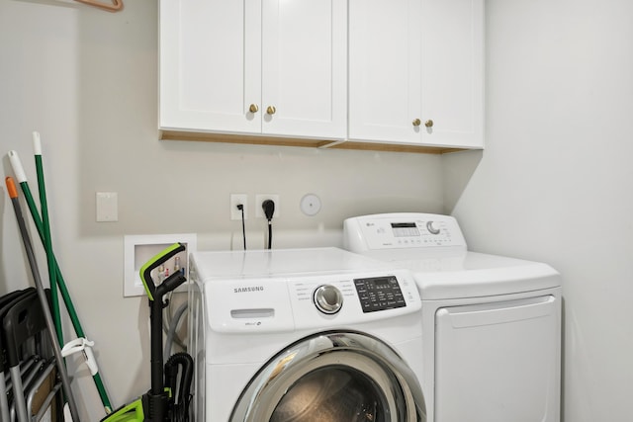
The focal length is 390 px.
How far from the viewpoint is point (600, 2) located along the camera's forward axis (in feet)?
4.51

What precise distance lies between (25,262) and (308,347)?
1186mm

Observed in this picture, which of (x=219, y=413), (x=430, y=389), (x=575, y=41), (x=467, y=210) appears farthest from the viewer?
(x=467, y=210)

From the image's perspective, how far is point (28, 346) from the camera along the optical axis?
1.37 meters

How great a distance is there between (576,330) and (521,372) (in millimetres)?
308

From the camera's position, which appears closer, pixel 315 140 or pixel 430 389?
pixel 430 389

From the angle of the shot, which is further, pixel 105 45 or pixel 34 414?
pixel 105 45

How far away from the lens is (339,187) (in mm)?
1965

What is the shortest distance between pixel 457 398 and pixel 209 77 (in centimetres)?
137

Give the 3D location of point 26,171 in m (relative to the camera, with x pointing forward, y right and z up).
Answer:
(1.49, -1.10, 0.15)

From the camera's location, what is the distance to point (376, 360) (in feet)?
3.67

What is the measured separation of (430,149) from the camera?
2062 mm

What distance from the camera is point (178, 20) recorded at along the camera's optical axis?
134cm

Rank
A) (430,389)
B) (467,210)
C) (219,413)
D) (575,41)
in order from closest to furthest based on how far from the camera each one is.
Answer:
(219,413) < (430,389) < (575,41) < (467,210)

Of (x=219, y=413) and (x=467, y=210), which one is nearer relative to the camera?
(x=219, y=413)

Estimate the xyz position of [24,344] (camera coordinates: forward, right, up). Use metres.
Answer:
(1.35, -1.00, -0.46)

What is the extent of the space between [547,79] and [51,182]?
1.99 metres

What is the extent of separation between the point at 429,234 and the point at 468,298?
0.64m

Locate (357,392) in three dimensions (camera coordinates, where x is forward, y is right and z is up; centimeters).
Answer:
(120, 13, -56)

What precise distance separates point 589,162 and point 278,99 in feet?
3.80

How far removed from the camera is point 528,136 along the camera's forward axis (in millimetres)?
1647

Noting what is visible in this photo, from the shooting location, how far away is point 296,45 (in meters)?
1.50

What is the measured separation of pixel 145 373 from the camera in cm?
164
